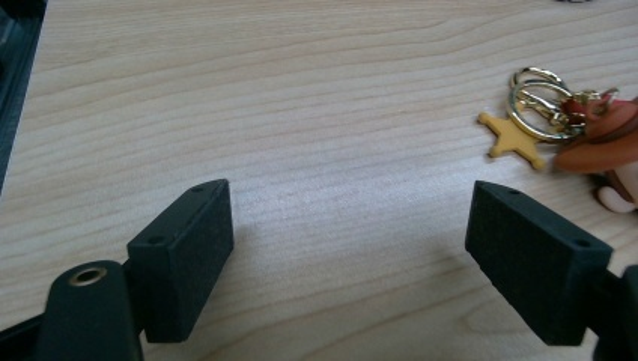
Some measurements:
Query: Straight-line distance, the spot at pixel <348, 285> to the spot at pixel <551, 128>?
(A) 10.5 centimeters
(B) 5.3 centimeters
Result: A
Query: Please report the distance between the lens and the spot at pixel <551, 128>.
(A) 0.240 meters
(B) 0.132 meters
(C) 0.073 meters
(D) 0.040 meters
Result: B
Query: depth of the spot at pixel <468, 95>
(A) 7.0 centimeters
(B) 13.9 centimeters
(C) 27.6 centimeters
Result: B
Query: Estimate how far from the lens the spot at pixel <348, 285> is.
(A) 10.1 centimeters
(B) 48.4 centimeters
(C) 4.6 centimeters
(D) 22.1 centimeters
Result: A
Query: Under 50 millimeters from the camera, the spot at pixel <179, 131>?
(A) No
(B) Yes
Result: A
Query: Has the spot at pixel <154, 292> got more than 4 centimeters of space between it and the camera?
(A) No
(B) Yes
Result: B
